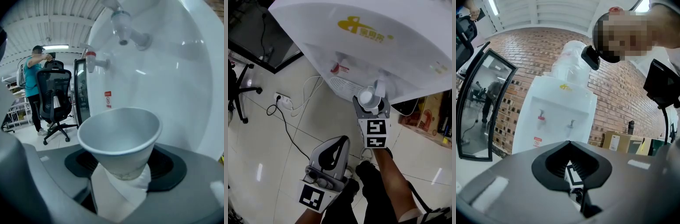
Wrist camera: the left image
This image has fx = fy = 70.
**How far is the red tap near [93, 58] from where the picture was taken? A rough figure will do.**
5 inches

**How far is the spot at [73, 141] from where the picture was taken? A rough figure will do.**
35 inches

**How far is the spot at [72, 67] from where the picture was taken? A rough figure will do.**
108 inches

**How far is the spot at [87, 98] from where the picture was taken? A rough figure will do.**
29 inches

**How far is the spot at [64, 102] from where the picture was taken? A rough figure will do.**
34 inches

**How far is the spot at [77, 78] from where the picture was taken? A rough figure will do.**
27 inches

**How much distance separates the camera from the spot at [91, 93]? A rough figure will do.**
9 inches

